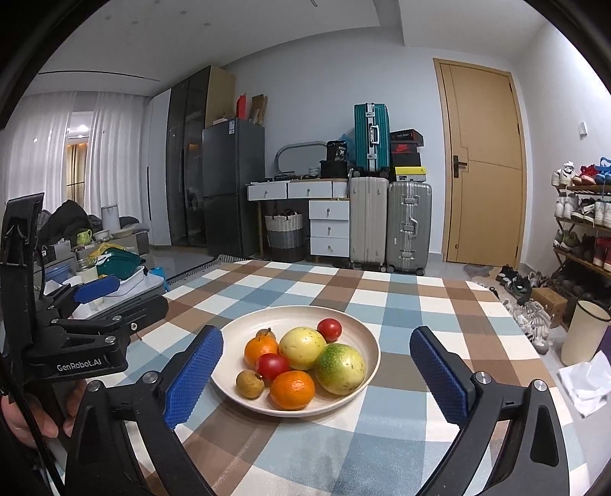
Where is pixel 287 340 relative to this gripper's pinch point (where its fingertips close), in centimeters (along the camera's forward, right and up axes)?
(11.6, -3.3, -4.6)

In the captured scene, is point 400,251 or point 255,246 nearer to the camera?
point 400,251

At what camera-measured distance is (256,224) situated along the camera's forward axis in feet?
8.416

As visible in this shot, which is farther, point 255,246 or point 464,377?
point 255,246

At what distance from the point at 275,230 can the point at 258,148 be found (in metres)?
1.044

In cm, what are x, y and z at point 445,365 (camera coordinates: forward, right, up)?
(7.5, 4.9, -3.9)

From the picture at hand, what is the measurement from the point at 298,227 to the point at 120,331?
224.2 centimetres

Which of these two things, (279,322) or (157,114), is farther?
(157,114)

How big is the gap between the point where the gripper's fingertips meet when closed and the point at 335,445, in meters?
0.126

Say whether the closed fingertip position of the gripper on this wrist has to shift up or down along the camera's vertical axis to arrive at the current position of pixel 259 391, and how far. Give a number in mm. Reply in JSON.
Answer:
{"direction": "down", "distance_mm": 89}

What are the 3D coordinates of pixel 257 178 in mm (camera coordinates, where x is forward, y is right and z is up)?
(2498, -673, 979)

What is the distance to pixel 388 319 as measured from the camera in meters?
0.370

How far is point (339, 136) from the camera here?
7.579 feet

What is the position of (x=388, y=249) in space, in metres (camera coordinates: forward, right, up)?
(2.019, 0.632, 0.131)

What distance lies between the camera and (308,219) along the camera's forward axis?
242.1 centimetres

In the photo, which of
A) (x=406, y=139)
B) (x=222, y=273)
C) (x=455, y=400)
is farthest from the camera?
(x=406, y=139)

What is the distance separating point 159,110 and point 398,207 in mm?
3772

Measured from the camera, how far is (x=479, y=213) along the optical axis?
2110 millimetres

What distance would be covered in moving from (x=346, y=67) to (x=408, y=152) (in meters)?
1.415

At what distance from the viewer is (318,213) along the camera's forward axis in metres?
2.127

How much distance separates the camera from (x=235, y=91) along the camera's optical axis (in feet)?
8.356

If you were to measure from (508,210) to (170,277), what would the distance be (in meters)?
3.676

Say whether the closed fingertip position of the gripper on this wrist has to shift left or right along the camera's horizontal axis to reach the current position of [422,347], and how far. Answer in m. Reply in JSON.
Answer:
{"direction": "right", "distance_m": 0.046}

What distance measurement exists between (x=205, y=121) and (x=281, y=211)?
1.598 m

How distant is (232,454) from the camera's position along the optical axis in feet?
0.467

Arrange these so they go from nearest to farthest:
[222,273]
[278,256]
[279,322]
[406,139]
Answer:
[279,322]
[222,273]
[406,139]
[278,256]

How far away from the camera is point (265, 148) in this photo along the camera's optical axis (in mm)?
2632
